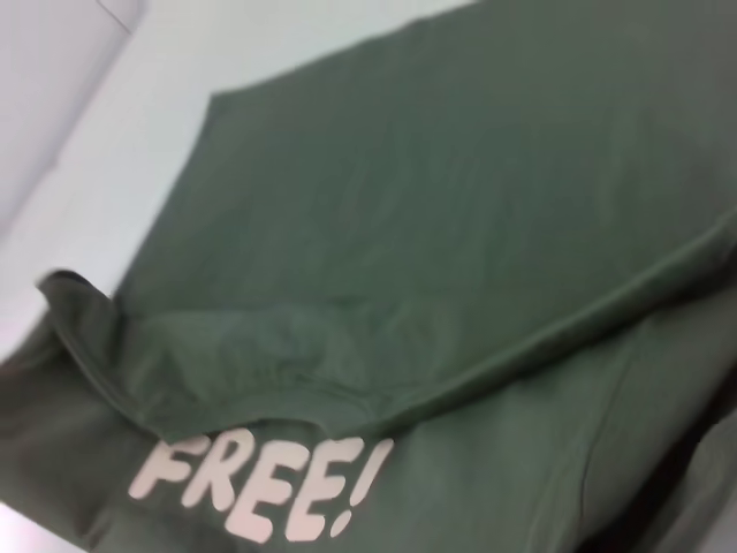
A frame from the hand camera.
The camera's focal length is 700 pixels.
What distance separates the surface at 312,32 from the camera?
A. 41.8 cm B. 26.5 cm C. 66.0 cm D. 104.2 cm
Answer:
C
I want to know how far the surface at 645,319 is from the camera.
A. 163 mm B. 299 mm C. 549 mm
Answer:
B
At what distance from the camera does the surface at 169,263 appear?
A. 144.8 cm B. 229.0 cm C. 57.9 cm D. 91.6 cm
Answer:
C
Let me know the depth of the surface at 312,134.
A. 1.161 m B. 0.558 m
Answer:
B
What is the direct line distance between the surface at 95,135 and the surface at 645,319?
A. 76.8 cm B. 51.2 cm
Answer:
A
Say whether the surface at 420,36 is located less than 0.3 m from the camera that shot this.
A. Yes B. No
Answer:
B
